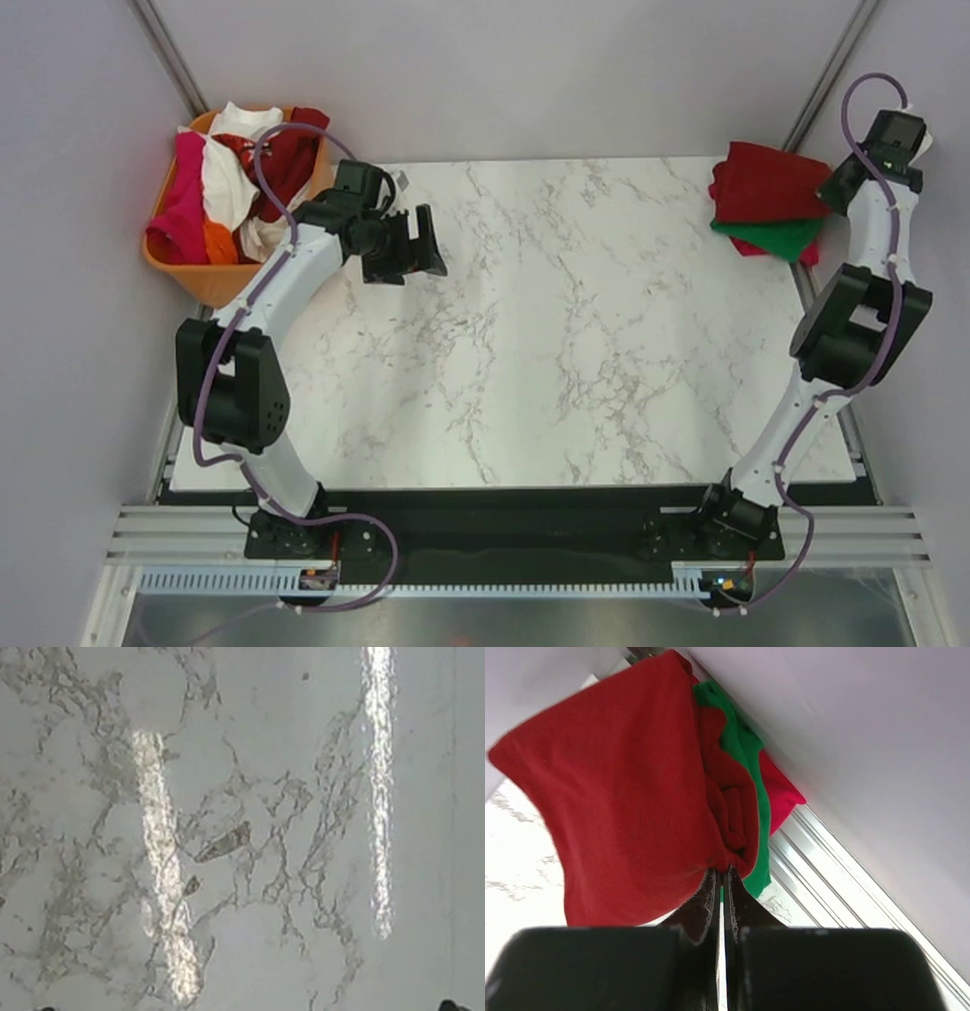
1. Pick the farther one: pixel 370,881 or the bare marble at pixel 206,761. Answer in a sentence.
That's pixel 370,881.
2. Can you tell how far pixel 280,723 is from the camera? Tell me briefly.
About 11.3 inches.
3. Which is nearer in depth, pixel 394,715 or pixel 55,695? Answer in a sentence.
That's pixel 55,695.
4. What's the camera depth reading for pixel 271,897? Tell me briefly.
11.9 inches, roughly.
5. Would you say pixel 1,732 lies more than 20 inches from where the camera is? Yes or no?
No
6. Estimate depth: pixel 261,811. Answer in a sentence.
I'd say 11.5 inches.
